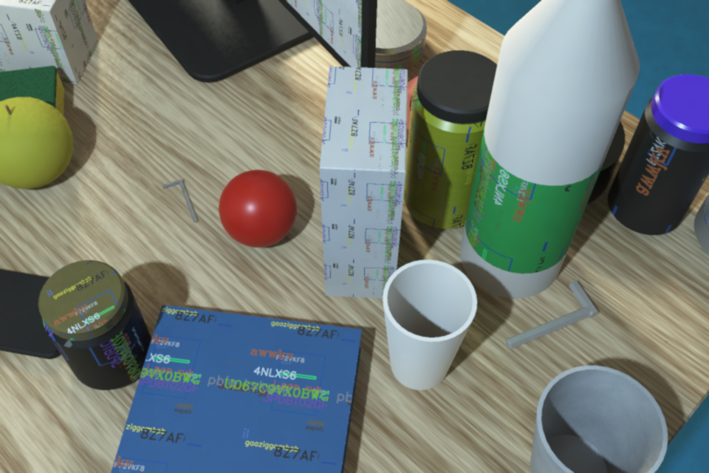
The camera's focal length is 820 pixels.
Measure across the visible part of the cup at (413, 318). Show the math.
True size ≈ 6.1 cm
Endpoints: (383, 304), (462, 342)
Size in the image = √((462 - 383)² + (342 - 304)²) = 88 px
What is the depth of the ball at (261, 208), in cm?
67.3
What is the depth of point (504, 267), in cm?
65.5
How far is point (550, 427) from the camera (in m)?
0.602
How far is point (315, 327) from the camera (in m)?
0.637
